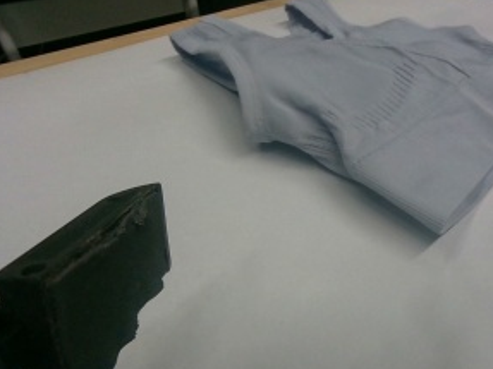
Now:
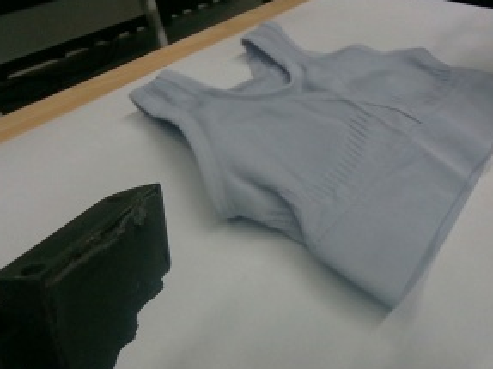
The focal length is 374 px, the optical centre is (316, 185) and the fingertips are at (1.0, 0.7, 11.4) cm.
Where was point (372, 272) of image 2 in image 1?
[417, 195]
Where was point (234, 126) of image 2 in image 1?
[276, 58]
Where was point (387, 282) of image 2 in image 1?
[433, 205]
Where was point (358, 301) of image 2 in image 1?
[397, 230]
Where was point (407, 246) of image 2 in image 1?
[454, 181]
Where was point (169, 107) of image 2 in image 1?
[209, 43]
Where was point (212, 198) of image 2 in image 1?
[247, 118]
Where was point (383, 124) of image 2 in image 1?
[431, 73]
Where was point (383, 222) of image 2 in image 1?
[428, 157]
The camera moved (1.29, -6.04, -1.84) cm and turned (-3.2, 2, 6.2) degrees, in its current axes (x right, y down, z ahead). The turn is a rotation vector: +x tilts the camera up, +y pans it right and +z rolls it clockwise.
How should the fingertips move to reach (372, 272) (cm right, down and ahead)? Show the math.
Match in image 1: (417, 195)
Lens distortion: small
Corrected for the turn = (417, 195) rotated by (3.2, -2, -6.2) degrees = (403, 164)
Parallax in y = 164 - 272 = -108 px
Pixels from centre = 164 - 185 = -21 px
Depth = (focal length × move down - pixels from centre × move ahead) / parallax = (374 × (-6.04) - (-21) × (-1.84)) / (-108) = (-2258.96 - 38.64) / (-108) = -2297.6 / (-108) = 21.3 cm
Right of the camera = (x - centre x) × depth / focal length = (372 - 316) × 21.3 / 374 = 3.2 cm
Down from the camera = (y - centre y) × depth / focal length = (272 - 185) × 21.3 / 374 = 5.0 cm
Offset = (right, down, depth) - fingertips = (3.2, 5.0, 21.3) - (1.0, 0.7, 11.4) = (2.2, 4.3, 9.9) cm
Between the fingers? no
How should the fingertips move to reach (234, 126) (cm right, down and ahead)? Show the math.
Match in image 1: (276, 58)
Lens distortion: small
Corrected for the turn = (276, 58) rotated by (3.2, -2, -6.2) degrees = (247, 40)
Parallax in y = 40 - 126 = -86 px
Pixels from centre = 40 - 185 = -145 px
Depth = (focal length × move down - pixels from centre × move ahead) / parallax = (374 × (-6.04) - (-145) × (-1.84)) / (-86) = (-2258.96 - 266.8) / (-86) = -2525.76 / (-86) = 29.4 cm
Right of the camera = (x - centre x) × depth / focal length = (234 - 316) × 29.4 / 374 = -6.4 cm
Down from the camera = (y - centre y) × depth / focal length = (126 - 185) × 29.4 / 374 = -4.6 cm
Offset = (right, down, depth) - fingertips = (-6.4, -4.6, 29.4) - (1.0, 0.7, 11.4) = (-7.4, -5.3, 18.0) cm
Between the fingers? no
